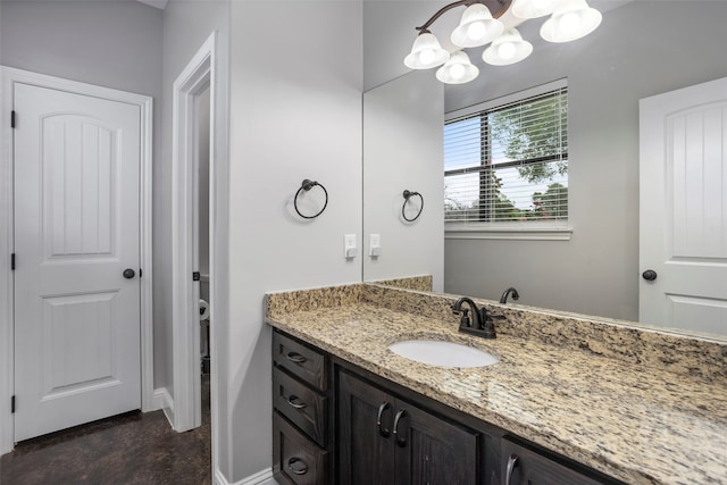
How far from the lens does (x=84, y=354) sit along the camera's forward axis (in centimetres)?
230

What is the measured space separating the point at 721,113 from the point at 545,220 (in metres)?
0.53

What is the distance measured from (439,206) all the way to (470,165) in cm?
24

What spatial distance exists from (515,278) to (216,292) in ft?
4.18

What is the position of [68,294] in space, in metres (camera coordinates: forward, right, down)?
(2.24, -1.80, 0.32)

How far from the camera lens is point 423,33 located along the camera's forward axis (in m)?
1.59

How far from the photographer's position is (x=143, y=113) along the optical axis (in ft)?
8.11

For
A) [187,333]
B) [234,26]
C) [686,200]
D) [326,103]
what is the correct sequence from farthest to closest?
[187,333] > [326,103] > [234,26] > [686,200]

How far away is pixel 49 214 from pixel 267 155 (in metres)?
1.52

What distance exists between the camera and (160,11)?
2.53 metres

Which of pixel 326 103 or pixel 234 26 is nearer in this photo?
pixel 234 26

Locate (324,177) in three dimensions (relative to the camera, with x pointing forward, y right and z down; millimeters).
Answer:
(1853, -198, -326)

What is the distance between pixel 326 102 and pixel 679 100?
1.40m

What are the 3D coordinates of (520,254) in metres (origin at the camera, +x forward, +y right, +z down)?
(1.41, 0.60, 0.05)

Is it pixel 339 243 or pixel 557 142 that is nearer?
pixel 557 142

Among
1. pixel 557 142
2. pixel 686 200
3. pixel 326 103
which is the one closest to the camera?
pixel 686 200

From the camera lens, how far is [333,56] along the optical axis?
1906 millimetres

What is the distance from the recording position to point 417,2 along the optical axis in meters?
1.74

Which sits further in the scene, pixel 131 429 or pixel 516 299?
pixel 131 429

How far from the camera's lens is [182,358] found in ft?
7.33

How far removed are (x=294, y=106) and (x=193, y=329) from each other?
147 centimetres

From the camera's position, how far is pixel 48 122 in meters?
2.15

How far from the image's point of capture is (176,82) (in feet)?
7.20
